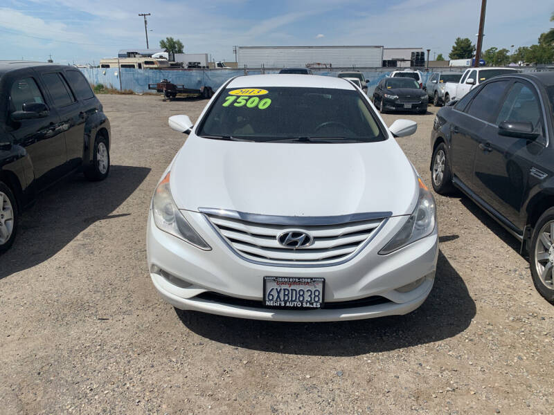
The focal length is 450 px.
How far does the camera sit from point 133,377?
261 cm

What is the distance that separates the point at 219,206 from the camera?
2.72m

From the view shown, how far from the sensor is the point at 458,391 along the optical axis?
98.4 inches

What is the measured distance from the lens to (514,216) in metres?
3.96

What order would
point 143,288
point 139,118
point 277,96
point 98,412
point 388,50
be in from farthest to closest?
point 388,50, point 139,118, point 277,96, point 143,288, point 98,412

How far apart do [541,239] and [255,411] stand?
2.59 m

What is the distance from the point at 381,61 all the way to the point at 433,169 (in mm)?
40377

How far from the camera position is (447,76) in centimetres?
2006

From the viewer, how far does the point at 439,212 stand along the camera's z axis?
5.46 meters

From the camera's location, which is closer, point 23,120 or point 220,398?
point 220,398

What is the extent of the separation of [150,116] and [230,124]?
13.4 m

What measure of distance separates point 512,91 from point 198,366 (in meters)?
4.05

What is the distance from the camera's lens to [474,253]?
170 inches

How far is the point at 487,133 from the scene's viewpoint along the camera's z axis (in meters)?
4.67

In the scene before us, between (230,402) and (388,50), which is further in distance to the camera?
(388,50)

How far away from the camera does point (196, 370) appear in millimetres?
2680

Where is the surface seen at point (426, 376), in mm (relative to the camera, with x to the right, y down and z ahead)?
(882, 996, 2625)

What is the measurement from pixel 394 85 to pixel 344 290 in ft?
54.6

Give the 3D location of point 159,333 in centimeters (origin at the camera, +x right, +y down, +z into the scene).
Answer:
(-80, 85, 304)

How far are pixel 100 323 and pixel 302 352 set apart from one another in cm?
144

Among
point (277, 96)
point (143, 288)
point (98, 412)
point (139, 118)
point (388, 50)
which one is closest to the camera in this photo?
point (98, 412)

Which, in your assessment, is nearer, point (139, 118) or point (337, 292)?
point (337, 292)

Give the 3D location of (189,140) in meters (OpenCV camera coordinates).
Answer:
(-0.74, -0.57, 3.79)
